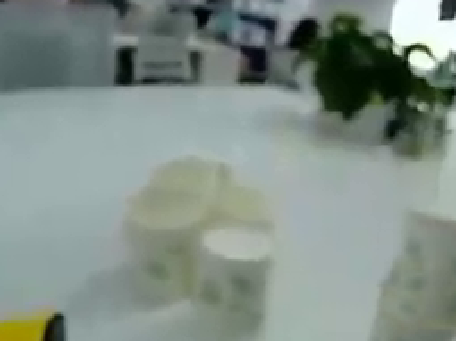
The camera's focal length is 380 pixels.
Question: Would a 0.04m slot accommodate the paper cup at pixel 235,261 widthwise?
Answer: Nope.

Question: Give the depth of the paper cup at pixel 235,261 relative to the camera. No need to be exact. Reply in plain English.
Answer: The paper cup at pixel 235,261 sits 0.26m from the camera.

